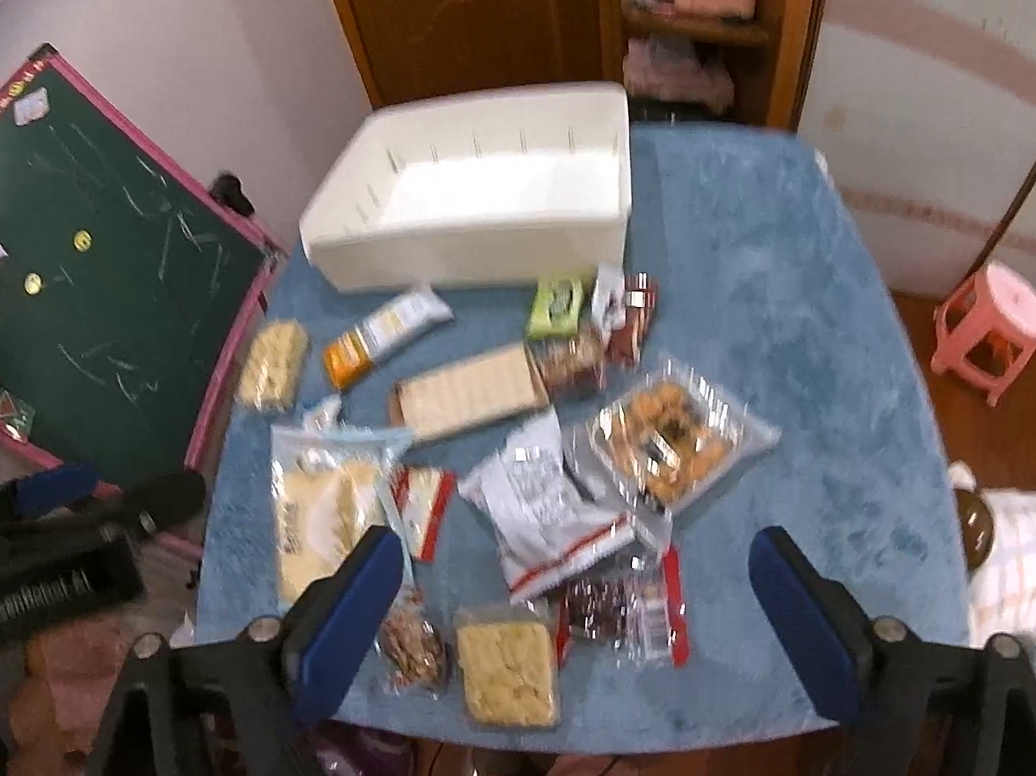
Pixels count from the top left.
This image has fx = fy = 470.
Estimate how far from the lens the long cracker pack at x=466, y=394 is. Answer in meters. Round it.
0.38 meters
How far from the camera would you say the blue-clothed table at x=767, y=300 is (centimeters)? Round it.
46 centimeters
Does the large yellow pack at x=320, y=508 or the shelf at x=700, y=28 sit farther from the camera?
the shelf
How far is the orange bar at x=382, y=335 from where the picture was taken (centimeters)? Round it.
41 centimeters
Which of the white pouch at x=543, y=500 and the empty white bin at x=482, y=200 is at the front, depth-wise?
the white pouch
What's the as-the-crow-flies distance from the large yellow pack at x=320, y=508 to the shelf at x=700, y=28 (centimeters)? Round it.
108 centimeters
